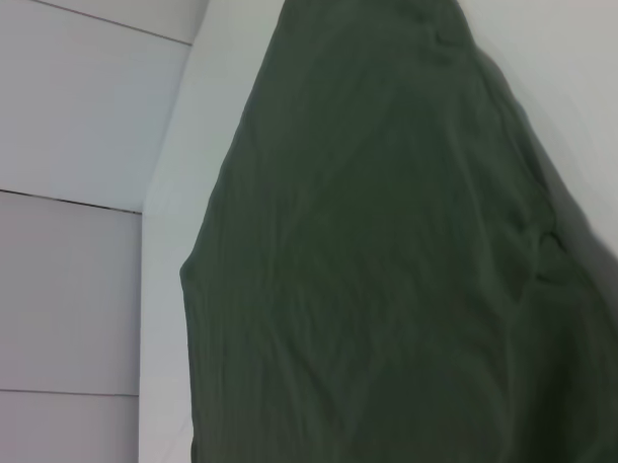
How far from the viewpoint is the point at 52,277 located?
1.07 meters

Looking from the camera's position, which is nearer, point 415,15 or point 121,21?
point 415,15

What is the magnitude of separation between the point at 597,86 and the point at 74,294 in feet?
3.27

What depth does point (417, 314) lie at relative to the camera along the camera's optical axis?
30.5 centimetres

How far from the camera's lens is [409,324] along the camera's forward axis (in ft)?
1.01

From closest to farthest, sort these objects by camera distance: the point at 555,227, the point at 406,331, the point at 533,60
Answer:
1. the point at 555,227
2. the point at 533,60
3. the point at 406,331

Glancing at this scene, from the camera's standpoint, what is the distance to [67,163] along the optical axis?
110.6cm

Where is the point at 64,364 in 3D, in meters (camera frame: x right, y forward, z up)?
(-0.390, 0.991, -0.212)

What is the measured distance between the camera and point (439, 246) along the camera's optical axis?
29.6 centimetres

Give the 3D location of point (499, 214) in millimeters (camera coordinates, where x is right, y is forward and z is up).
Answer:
(78, 252, 7)

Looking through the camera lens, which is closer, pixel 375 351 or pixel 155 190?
pixel 375 351

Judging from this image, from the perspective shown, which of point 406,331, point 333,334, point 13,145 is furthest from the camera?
point 13,145

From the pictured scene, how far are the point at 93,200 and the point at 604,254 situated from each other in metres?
1.09

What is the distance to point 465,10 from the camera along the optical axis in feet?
1.03

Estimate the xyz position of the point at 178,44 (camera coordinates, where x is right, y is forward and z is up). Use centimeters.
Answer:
(-20.4, 97.1, 29.4)

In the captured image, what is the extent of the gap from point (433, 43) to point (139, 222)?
3.187ft

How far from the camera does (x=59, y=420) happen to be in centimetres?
93.7

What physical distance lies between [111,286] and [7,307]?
0.17m

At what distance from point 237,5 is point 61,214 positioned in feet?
1.95

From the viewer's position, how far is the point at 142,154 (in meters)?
1.12

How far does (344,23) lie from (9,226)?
0.86m

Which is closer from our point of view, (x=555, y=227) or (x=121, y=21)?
(x=555, y=227)

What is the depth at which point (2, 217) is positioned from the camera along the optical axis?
3.599 ft
